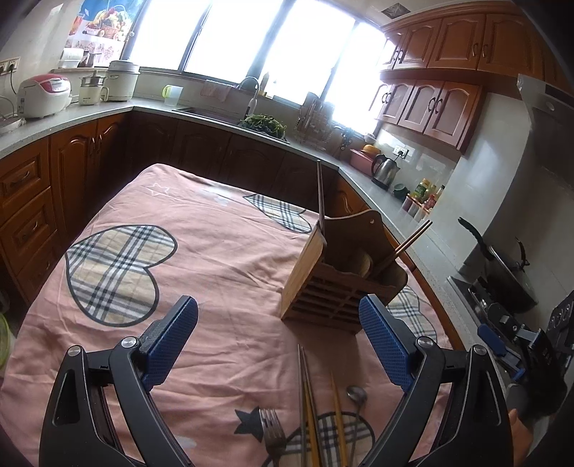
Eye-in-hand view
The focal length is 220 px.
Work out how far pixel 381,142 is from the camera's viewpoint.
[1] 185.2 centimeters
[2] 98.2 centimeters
1
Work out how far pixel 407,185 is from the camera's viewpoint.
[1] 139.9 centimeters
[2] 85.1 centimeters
1
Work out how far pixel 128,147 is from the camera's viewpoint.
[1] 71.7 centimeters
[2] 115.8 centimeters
2
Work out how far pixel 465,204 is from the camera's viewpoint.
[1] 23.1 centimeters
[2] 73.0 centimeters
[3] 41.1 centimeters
2
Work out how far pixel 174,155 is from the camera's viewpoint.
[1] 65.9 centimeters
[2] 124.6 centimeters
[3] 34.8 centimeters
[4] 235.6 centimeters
2
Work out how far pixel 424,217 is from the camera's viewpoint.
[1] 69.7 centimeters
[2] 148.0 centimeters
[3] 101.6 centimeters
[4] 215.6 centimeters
3
